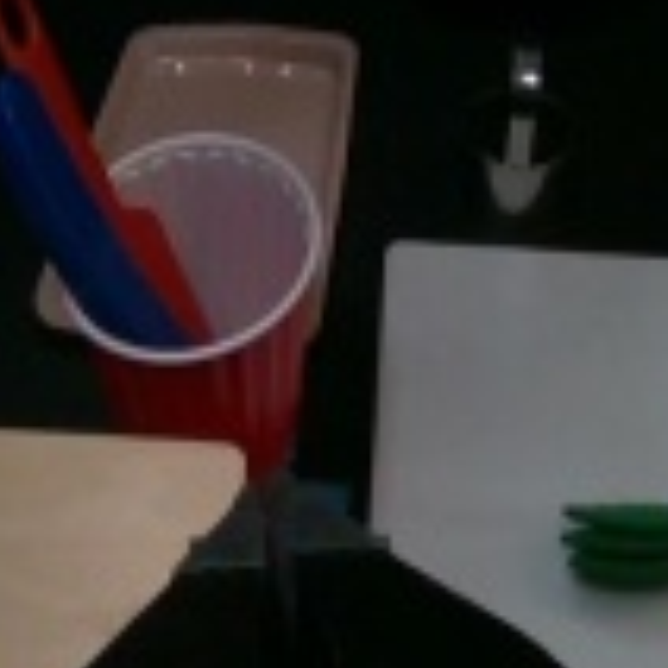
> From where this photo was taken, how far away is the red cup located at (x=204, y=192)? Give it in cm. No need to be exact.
Roughly 42 cm
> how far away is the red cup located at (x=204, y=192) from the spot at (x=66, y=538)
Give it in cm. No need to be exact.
Roughly 16 cm
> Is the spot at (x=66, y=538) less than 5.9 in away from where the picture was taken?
No
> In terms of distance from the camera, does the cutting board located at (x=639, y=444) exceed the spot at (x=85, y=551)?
Yes
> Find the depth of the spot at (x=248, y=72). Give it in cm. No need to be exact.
Roughly 62 cm
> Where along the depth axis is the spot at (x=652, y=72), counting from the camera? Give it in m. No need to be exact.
Roughly 0.60 m
